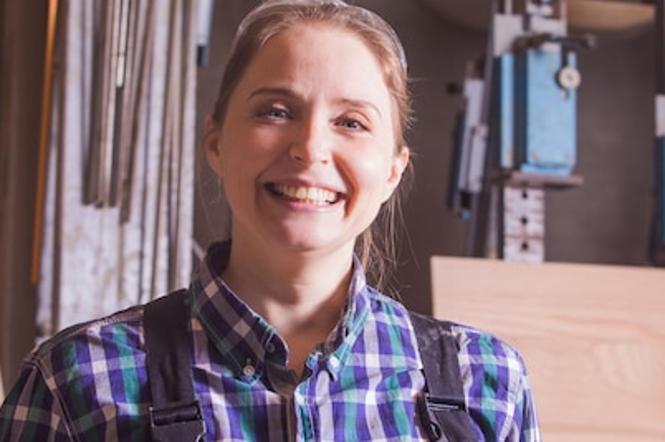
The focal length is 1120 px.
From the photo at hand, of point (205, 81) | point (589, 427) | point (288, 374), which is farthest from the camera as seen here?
point (205, 81)

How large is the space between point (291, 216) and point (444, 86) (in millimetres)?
3729

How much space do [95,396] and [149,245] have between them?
71.1 inches

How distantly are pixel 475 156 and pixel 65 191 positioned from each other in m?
1.36

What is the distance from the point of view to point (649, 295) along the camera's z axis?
3.00 meters

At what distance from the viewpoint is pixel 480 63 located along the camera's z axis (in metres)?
3.80

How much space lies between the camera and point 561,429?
2.76 meters

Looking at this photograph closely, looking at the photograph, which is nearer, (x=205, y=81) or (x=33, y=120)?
(x=33, y=120)

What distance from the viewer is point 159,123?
2.90 m

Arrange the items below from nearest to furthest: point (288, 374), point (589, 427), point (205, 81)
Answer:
point (288, 374) < point (589, 427) < point (205, 81)

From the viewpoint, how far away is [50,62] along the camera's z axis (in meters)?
2.96

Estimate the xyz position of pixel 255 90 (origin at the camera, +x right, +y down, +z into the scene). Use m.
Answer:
(-0.08, -0.14, 1.16)

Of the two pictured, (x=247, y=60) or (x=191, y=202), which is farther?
(x=191, y=202)

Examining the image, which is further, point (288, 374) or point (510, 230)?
point (510, 230)

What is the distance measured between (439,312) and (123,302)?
807 millimetres

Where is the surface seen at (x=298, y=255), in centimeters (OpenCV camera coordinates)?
(-3, 4, 115)

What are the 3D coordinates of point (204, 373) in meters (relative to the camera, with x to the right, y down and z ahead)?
(-0.13, 0.15, 1.13)

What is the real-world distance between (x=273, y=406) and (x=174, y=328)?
0.13 metres

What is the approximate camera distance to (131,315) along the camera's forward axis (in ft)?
3.85

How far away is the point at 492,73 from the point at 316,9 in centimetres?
211

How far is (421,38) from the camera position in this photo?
476 cm

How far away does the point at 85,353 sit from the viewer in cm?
112

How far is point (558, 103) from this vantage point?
318cm
